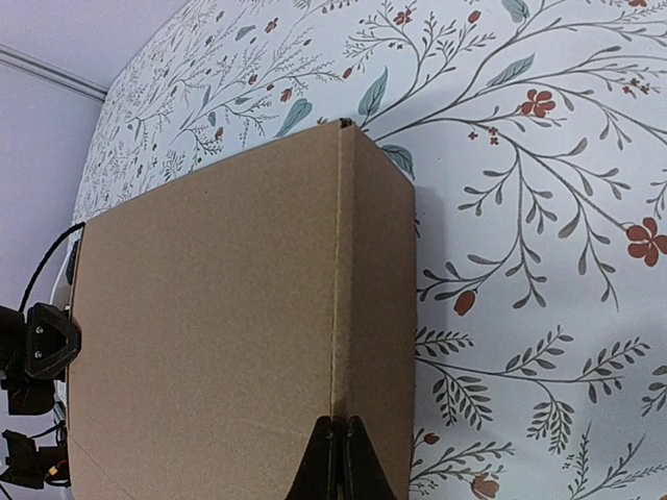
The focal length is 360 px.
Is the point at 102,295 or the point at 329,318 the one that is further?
the point at 102,295

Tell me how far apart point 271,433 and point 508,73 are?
18.2 centimetres

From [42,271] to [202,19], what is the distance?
0.604 m

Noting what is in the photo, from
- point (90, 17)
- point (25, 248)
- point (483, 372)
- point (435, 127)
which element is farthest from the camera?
point (25, 248)

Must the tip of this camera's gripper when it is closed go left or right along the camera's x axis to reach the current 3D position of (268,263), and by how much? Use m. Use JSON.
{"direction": "left", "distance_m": 0.025}

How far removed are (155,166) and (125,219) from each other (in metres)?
0.182

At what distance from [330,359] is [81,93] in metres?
0.920

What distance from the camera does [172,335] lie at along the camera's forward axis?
14.6 centimetres

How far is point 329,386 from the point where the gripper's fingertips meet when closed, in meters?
0.014

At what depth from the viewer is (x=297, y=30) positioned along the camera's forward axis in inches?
9.67

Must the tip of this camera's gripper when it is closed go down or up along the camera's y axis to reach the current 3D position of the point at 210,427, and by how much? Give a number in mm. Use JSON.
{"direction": "down", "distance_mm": 19}

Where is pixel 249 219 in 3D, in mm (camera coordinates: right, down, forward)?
(-33, -11, 133)

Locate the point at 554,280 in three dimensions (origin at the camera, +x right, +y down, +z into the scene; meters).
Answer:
(0.084, 0.013, 0.118)

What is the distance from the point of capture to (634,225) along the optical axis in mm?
101

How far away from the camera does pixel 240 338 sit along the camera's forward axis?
12.3 cm

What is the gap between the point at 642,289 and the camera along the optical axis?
3.78 inches

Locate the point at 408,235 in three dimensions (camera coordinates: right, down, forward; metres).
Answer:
(0.030, -0.005, 0.146)

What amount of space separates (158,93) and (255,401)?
44.5 cm

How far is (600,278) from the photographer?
0.107 meters

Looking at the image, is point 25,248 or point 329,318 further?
point 25,248

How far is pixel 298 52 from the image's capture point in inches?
9.37

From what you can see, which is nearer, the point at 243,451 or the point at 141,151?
the point at 243,451

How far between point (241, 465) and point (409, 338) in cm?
8.3

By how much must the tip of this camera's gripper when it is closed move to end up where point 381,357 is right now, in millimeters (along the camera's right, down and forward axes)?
(15, -15, 24)

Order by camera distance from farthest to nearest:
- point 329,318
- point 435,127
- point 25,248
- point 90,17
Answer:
point 25,248 → point 90,17 → point 435,127 → point 329,318

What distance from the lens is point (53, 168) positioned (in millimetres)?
608

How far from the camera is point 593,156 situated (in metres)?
0.114
